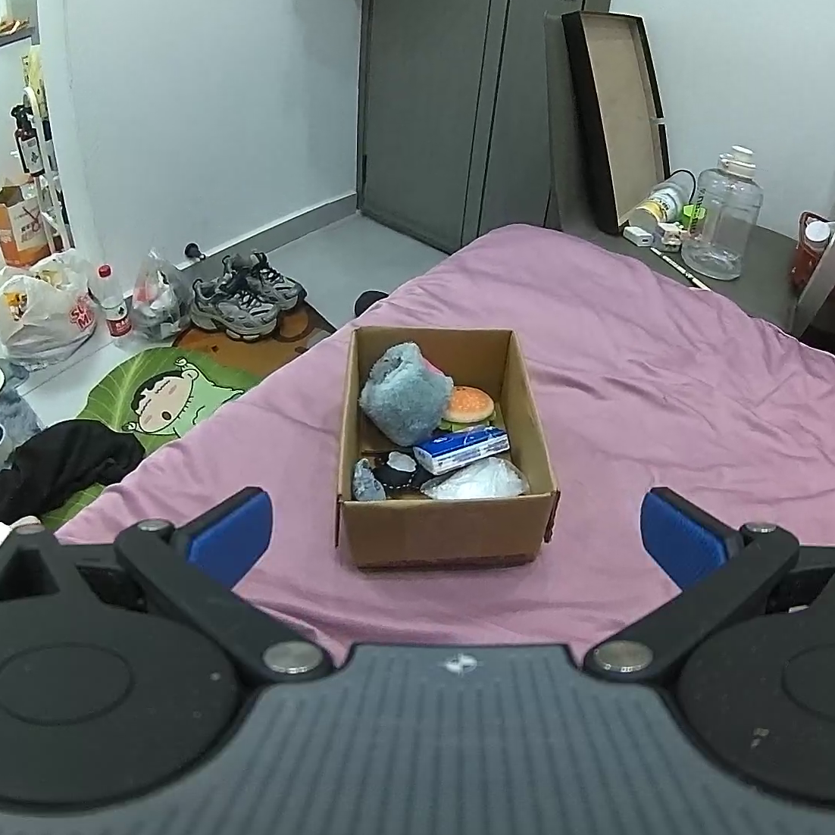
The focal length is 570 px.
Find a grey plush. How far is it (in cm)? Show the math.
Location: (406, 392)
Edges: (376, 427), (433, 366)
Span in the image = √((433 − 376)² + (427 − 366)²) = 83 px
Actual span ≈ 7.0 cm
Distance = focal length × actual span ÷ span in the image = 570 × 7.0 ÷ 83 = 48.1 cm
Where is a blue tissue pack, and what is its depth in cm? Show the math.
Location: (461, 448)
Edges: (418, 462), (506, 431)
Span in the image = √((506 − 418)² + (462 − 431)²) = 93 px
Actual span ≈ 7.8 cm
Distance = focal length × actual span ÷ span in the image = 570 × 7.8 ÷ 93 = 47.8 cm
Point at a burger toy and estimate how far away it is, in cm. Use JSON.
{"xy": [469, 404], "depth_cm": 51.7}
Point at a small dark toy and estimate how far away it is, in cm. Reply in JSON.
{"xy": [393, 472], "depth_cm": 47.0}
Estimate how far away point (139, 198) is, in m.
1.204
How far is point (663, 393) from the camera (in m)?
0.592
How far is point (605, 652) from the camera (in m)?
0.060
